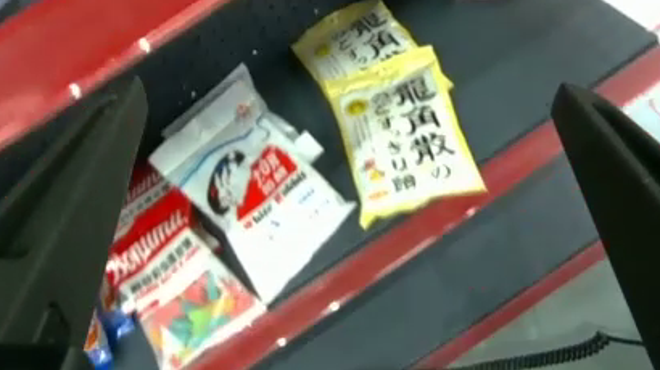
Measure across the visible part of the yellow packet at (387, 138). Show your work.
True size ≈ 12.1 cm
Edge pixels: (348, 151), (456, 117)
Size in pixels = sqrt((456 - 348)^2 + (151 - 117)^2) = 113 px
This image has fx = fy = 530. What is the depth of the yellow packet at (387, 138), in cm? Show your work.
Distance from the camera = focal length * true size / size in pixels = 530 * 12.1 / 113 = 56.8 cm
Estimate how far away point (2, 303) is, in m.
0.070
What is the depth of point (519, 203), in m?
0.919
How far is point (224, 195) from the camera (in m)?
0.584
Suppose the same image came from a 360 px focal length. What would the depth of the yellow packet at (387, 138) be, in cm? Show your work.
Distance from the camera = focal length * true size / size in pixels = 360 * 12.1 / 113 = 38.5 cm
